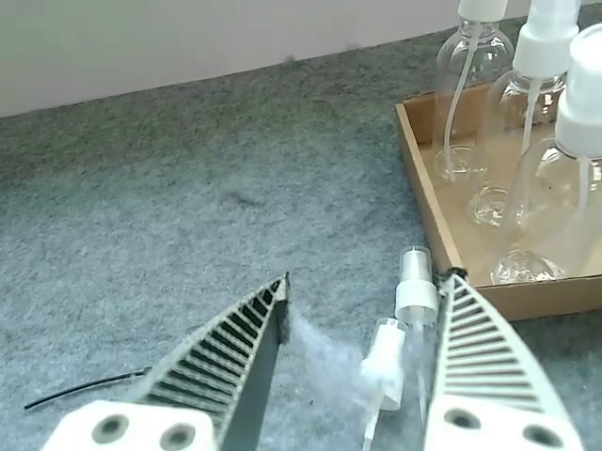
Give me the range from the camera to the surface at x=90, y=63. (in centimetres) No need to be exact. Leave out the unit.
43
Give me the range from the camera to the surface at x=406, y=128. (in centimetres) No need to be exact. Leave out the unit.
28
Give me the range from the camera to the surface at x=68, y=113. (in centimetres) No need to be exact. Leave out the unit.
46
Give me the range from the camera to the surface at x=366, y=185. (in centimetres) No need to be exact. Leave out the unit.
31
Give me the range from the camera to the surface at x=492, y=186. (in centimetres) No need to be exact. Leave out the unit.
28
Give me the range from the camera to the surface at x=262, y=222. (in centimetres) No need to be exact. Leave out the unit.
30
